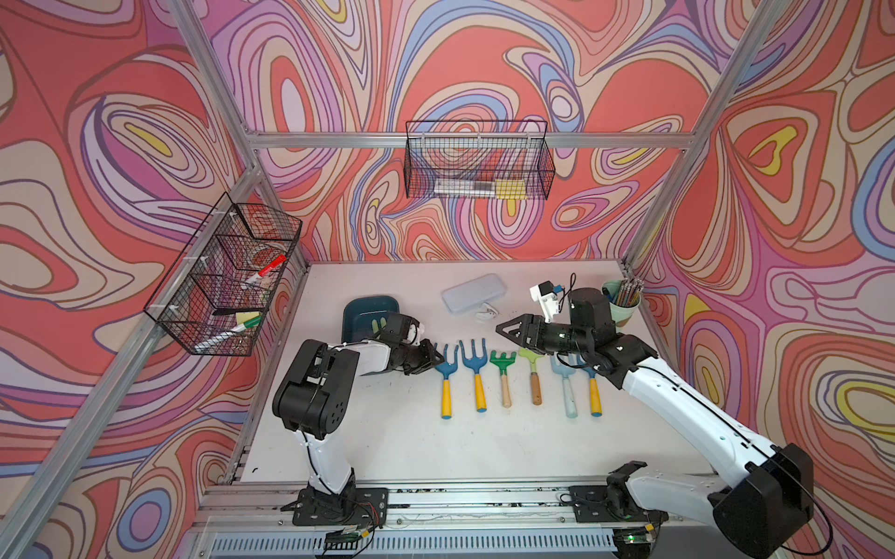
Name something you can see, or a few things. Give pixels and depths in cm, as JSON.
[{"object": "green rake wooden handle", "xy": [503, 362], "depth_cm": 97.2}, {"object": "blue rake yellow handle", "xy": [475, 363], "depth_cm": 97.4}, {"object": "white pencil case", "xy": [474, 292], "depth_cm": 112.1}, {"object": "coloured pencils bunch", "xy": [629, 288], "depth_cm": 91.6}, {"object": "green pencil cup", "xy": [612, 285], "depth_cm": 98.7}]
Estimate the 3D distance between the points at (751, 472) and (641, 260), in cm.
92.5
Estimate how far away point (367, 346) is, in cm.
65.3
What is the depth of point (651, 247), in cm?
114.6
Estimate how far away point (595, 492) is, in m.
0.763
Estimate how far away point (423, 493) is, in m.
0.784
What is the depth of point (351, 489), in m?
0.667
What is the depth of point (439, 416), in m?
0.874
